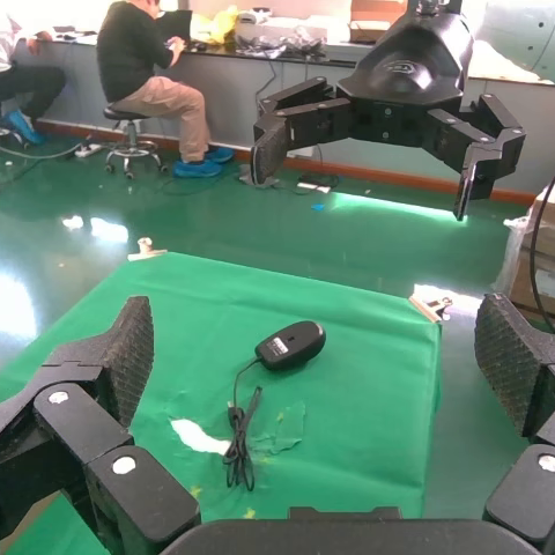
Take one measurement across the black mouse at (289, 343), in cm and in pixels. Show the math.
Real span ≈ 6.2 cm
Edges: (282, 328), (300, 364)
Span in pixels = √((300 − 282)² + (364 − 328)²) = 40 px
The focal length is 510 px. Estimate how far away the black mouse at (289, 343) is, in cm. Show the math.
Distance from the camera = focal length × real span / span in pixels = 510 × 6.2 / 40 = 79.0 cm
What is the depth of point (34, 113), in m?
3.88
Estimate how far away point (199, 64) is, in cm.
325.0
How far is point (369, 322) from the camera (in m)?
0.84
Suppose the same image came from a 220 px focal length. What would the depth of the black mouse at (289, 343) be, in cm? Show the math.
Distance from the camera = focal length × real span / span in pixels = 220 × 6.2 / 40 = 34.1 cm
